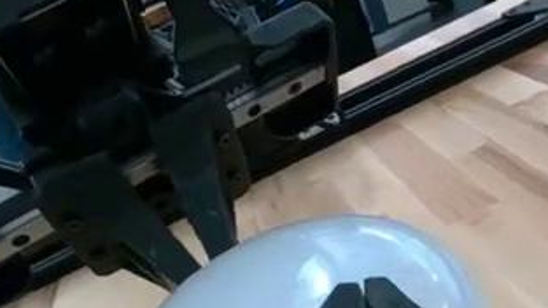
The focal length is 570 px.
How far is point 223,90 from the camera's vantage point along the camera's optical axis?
9.01 inches

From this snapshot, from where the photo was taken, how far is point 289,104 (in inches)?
10.02

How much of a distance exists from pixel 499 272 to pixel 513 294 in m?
0.02

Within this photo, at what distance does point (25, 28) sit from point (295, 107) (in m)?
0.12

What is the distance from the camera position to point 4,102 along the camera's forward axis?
20.7 cm

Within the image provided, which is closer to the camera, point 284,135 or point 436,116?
point 284,135

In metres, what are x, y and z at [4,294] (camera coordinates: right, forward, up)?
(-0.106, 0.228, -0.056)

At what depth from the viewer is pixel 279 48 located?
232 mm

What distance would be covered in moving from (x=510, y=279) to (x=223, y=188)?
22.7 cm

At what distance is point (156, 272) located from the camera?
0.19m

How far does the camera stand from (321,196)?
0.53 meters

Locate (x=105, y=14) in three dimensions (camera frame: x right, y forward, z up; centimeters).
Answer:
(-5.3, 19.2, 4.4)

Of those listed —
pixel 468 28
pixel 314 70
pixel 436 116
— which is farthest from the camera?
pixel 468 28

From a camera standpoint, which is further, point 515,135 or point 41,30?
point 515,135

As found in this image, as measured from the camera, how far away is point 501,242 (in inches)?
14.78

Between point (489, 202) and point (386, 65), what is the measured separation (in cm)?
34.5

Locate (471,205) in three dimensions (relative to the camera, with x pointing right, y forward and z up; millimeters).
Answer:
(151, 424, -39)

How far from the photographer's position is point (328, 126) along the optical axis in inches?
24.12

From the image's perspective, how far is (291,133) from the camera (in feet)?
0.86

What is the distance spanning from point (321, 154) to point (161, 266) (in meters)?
0.43

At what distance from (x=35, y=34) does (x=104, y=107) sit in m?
0.03

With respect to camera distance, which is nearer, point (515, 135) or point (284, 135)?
point (284, 135)

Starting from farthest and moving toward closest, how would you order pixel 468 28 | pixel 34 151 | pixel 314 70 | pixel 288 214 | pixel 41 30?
1. pixel 468 28
2. pixel 288 214
3. pixel 314 70
4. pixel 34 151
5. pixel 41 30
